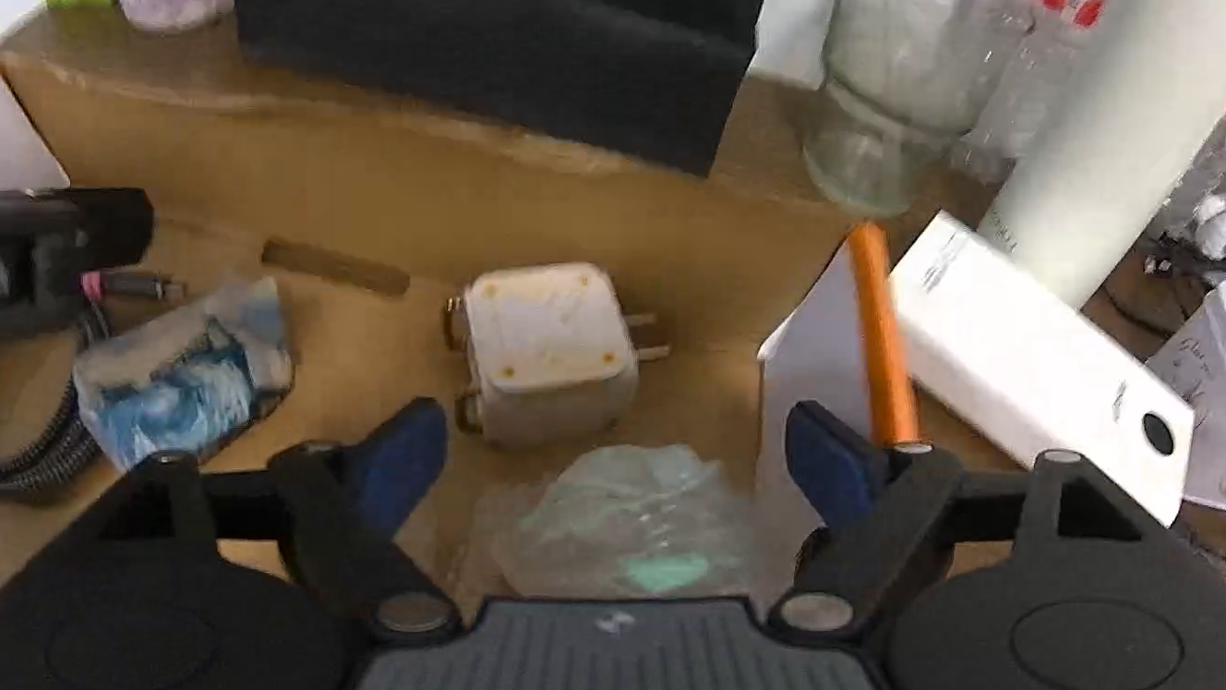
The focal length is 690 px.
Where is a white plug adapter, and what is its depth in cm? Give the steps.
Location: (548, 349)
Opposite edges: (549, 266), (567, 436)
Size in the image = √((567 - 549)² + (436 - 266)²) = 171 px
Actual size ≈ 5.0 cm
Depth = focal length · actual size / size in the image = 690 · 5.0 / 171 = 20.2 cm
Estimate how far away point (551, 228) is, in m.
0.199
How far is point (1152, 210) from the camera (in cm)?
21.8
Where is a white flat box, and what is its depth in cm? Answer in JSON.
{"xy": [1042, 377], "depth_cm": 21.2}
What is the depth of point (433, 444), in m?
0.120
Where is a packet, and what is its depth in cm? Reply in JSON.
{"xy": [184, 377], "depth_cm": 17.2}
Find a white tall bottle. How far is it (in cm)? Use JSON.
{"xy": [1144, 100], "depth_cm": 19.0}
